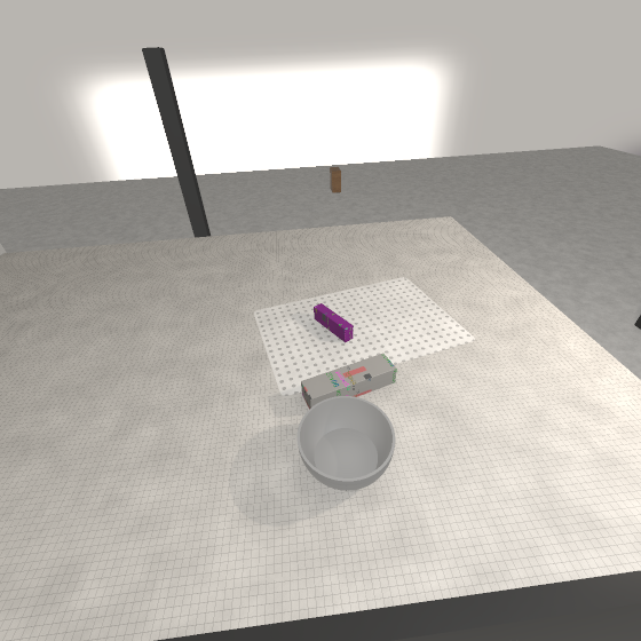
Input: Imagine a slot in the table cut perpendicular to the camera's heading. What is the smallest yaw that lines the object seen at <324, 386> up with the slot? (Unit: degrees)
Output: 23 degrees
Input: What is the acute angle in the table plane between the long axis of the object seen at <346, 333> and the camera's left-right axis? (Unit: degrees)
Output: 53 degrees
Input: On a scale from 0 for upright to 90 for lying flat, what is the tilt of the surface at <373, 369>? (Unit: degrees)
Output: 89 degrees
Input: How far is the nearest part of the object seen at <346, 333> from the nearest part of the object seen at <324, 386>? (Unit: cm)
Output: 9.3 centimetres
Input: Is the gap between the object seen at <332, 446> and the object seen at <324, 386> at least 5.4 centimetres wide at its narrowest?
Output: No
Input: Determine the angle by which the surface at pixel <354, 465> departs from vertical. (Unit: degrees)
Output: 90 degrees
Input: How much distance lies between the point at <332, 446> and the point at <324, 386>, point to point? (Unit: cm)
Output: 9.8 centimetres
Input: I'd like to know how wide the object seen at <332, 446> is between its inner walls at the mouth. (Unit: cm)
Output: 12.7 centimetres
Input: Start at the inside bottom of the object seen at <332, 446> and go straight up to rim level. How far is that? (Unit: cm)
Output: 5.3 centimetres
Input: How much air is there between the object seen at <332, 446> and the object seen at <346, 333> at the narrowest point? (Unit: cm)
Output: 19.1 centimetres
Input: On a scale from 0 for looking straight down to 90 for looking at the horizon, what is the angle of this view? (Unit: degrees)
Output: 53 degrees
